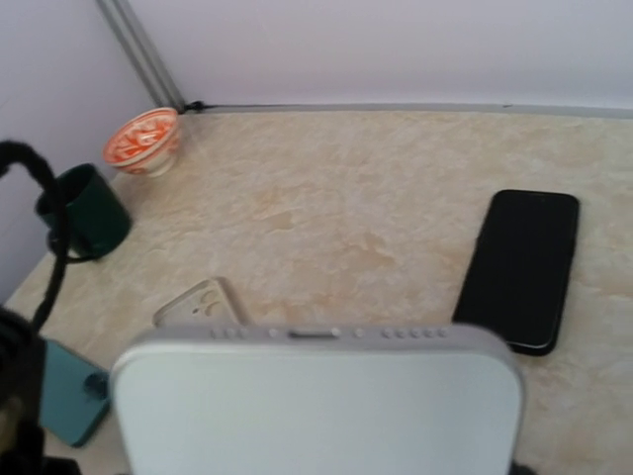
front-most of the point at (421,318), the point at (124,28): the point at (421,318)
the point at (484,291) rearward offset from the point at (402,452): 27.8 centimetres
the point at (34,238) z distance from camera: 66.6 centimetres
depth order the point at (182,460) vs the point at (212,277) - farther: the point at (212,277)
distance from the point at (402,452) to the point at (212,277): 42.2 centimetres
